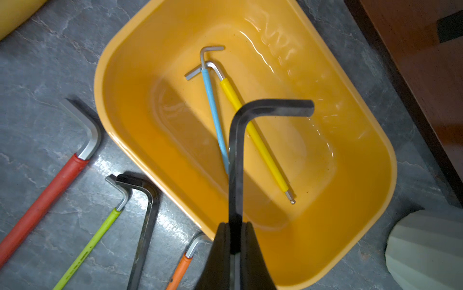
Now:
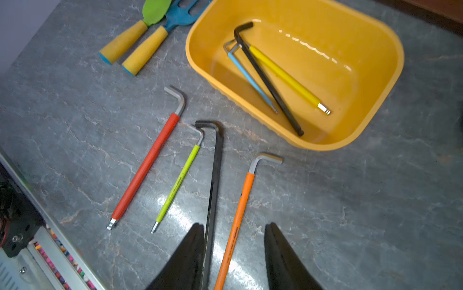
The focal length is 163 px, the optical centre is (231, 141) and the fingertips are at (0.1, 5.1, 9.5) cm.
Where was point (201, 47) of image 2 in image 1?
[134, 65]
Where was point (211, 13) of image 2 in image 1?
[159, 16]
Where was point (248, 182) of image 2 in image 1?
[182, 267]
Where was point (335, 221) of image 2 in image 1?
out of view
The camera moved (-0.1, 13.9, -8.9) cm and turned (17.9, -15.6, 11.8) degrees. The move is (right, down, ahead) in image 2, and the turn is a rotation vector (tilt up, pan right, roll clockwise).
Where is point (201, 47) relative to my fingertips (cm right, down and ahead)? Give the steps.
Same point in image 1: (134, 65)
Lens distortion: small
Corrected for the turn = (134, 65) rotated by (-17.9, 15.6, -11.8) degrees = (185, 139)
Disparity in y = 139 - 47 = 92 px
Pixels from centre = 139 - 141 = -2 px
Depth = (focal length * move down - pixels from centre * move ahead) / disparity = (163 * 13.9 - (-2) * (-8.9)) / 92 = (2265.7 - 17.8) / 92 = 2247.9 / 92 = 24.4 cm
Right of the camera ~ -4.6 cm
Down from the camera ~ -13.2 cm
Offset = (right, down, depth) - fingertips = (-4.6, -13.2, 24.4) - (0.1, 5.1, 9.5) = (-4.7, -18.3, 14.9) cm
Between the fingers? no
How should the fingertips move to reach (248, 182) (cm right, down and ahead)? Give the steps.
Same point in image 1: (182, 267)
Lens distortion: small
Corrected for the turn = (182, 267) rotated by (-17.9, 15.6, -11.8) degrees = (260, 379)
Disparity in y = 379 - 182 = 197 px
Pixels from centre = 379 - 141 = 238 px
Depth = (focal length * move down - pixels from centre * move ahead) / disparity = (163 * 13.9 - 238 * (-8.9)) / 197 = (2265.7 - (-2118.2)) / 197 = 4383.9 / 197 = 22.3 cm
Right of the camera ~ 2.3 cm
Down from the camera ~ 5.2 cm
Offset = (right, down, depth) - fingertips = (2.3, 5.2, 22.3) - (0.1, 5.1, 9.5) = (2.2, 0.1, 12.8) cm
Between the fingers? no
